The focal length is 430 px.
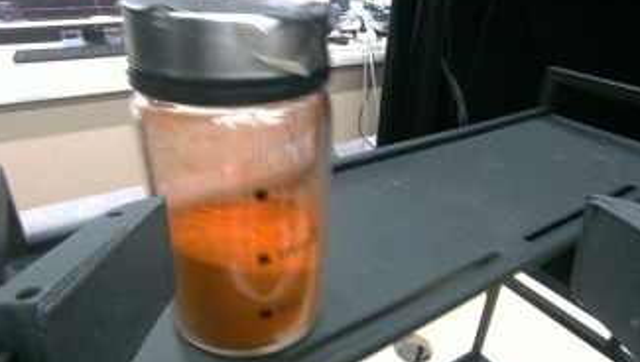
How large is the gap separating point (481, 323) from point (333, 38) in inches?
59.50

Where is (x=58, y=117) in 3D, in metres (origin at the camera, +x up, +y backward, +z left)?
(0.189, -1.290, 0.772)

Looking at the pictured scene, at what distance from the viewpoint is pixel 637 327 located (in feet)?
0.256

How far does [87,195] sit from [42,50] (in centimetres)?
59.1

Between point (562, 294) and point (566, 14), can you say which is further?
point (566, 14)

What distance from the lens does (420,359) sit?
1.688ft

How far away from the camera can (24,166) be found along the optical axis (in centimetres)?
129.3

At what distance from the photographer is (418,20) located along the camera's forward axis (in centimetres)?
113.2

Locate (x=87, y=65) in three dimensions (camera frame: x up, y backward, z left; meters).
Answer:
(0.372, -1.405, 0.748)

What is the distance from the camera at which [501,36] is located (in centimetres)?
112.0

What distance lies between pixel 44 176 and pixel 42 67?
13.68 inches

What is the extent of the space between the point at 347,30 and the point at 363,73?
0.270 m

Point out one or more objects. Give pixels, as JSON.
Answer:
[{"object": "jar", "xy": [243, 199]}]

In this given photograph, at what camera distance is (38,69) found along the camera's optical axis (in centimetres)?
134.5

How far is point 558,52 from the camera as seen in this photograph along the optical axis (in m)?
1.000

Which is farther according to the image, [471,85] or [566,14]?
[471,85]

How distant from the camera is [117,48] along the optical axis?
1598mm

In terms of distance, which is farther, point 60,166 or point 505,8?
point 60,166
